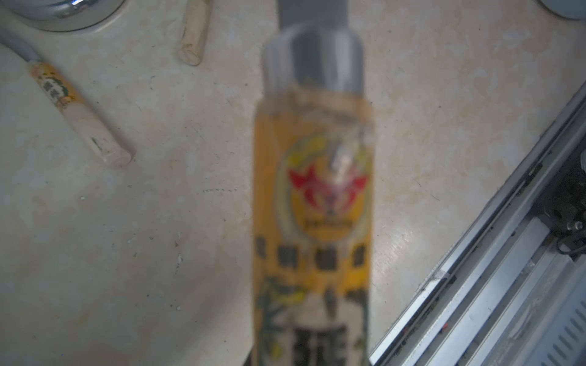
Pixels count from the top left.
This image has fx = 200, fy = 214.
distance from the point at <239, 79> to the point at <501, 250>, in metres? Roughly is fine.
around 0.34 metres
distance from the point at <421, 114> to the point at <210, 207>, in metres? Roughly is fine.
around 0.26 metres
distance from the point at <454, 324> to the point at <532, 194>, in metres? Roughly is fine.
around 0.17 metres
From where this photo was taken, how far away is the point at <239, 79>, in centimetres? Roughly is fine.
around 23 centimetres
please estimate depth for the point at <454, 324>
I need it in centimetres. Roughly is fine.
around 20 centimetres
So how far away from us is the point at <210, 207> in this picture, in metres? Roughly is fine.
around 0.21 metres
